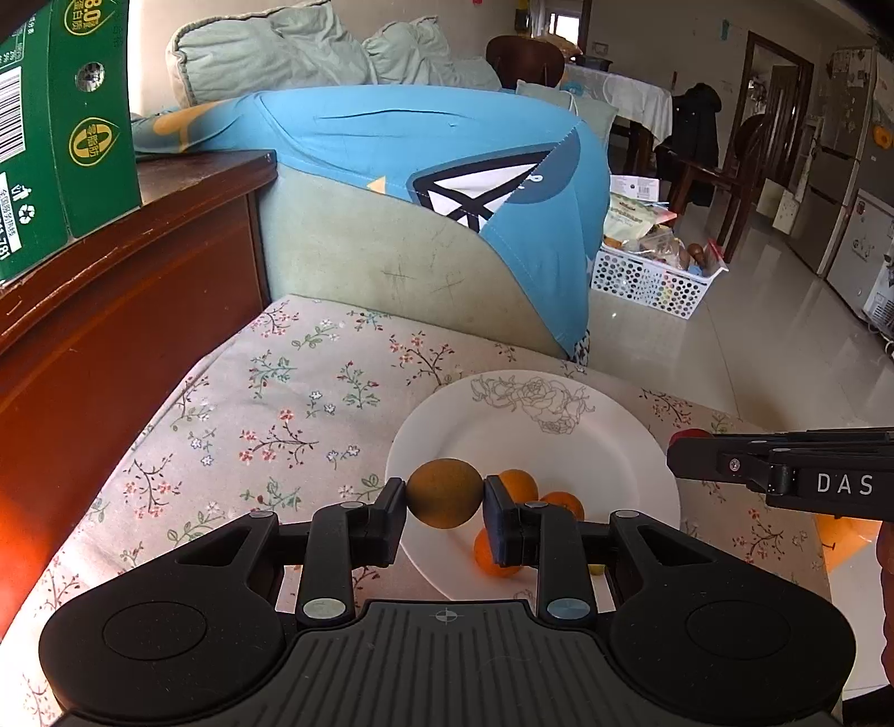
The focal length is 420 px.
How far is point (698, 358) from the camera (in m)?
1.032
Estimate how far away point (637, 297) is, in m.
1.163
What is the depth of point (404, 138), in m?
0.288
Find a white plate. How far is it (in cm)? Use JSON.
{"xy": [560, 430], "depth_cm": 30.9}
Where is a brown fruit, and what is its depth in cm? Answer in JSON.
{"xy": [445, 490], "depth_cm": 13.8}
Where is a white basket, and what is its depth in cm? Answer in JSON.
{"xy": [625, 276], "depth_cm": 112.9}
